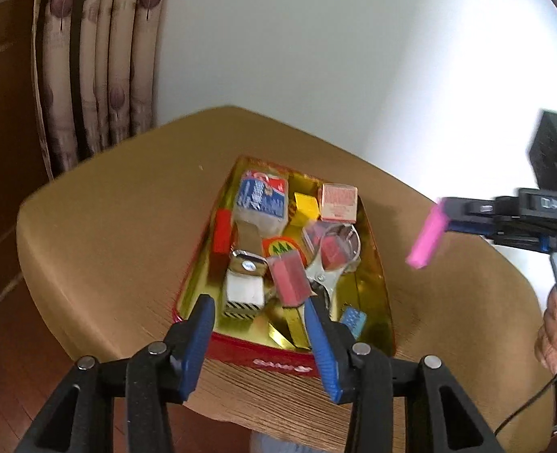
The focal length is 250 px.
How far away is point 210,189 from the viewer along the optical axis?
350mm

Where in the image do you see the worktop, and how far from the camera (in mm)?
[101,237], 238 mm

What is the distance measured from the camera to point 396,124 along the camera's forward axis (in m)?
0.53

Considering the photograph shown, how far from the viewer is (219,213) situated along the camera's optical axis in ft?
0.90

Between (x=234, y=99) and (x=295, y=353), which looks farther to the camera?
(x=234, y=99)

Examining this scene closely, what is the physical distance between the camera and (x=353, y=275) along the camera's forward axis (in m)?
0.30

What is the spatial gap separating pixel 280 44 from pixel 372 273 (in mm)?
579

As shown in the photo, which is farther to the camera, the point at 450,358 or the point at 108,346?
the point at 450,358

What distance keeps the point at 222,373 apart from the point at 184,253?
137 millimetres

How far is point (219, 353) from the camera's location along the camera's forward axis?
16.7 centimetres

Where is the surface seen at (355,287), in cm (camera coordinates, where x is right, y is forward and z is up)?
(9.5, 29.0, -7.5)

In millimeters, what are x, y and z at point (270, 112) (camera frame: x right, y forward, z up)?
(-17, 642, 316)

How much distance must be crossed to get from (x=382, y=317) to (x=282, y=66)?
0.61 metres

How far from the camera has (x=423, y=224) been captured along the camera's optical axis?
46.6cm

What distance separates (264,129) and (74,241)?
46.0cm

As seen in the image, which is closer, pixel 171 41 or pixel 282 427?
pixel 282 427

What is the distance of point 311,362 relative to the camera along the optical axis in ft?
0.53

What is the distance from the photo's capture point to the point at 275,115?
0.64m
